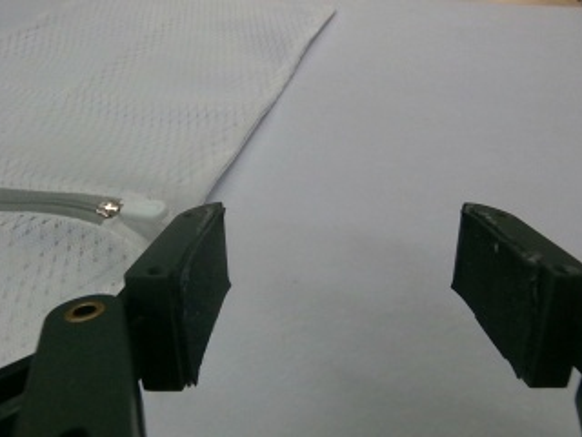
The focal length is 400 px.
How far would I have to move to get from the surface at column 459, row 170 to the surface at column 253, row 152 in a straight line, in inches?
4.6
how far is the surface at column 575, row 224 from the surface at column 255, row 184 in real life
Report lengths in inches.
6.2
Checking: how far is the surface at column 264, row 317 from my camera right now, in inches?
6.3
I want to know how far the surface at column 319, row 304 is from the surface at column 60, row 213. Report lengths in inches.
5.6
Which is the far one, the surface at column 255, row 184 or the surface at column 319, row 304?
surface at column 255, row 184
